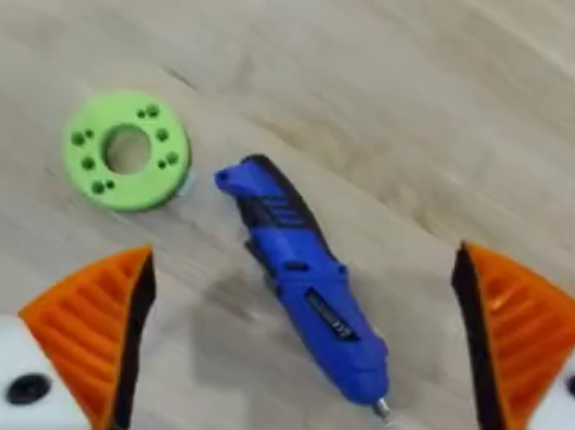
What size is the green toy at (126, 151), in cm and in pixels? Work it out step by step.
Actual size ≈ 8.9 cm
Edge pixels: (65, 151), (188, 151)
Size in the image = 188 − 65 = 123 px
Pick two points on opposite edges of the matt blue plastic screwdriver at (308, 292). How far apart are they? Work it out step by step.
Actual size ≈ 5.3 cm
Edge pixels: (284, 307), (346, 270)
Size in the image = √((346 − 284)² + (307 − 270)²) = 72 px
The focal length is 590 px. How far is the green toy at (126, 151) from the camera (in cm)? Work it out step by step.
Distance = focal length × actual size / size in the image = 590 × 8.9 / 123 = 42.7 cm
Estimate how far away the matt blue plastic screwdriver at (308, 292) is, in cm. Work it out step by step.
Distance = focal length × actual size / size in the image = 590 × 5.3 / 72 = 43.4 cm
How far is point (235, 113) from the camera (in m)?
0.46
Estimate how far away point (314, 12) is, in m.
0.48
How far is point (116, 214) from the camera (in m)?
0.45
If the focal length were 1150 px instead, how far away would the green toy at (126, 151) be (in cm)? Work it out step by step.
Distance = focal length × actual size / size in the image = 1150 × 8.9 / 123 = 83.2 cm
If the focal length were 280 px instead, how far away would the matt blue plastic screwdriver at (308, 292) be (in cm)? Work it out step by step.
Distance = focal length × actual size / size in the image = 280 × 5.3 / 72 = 20.6 cm
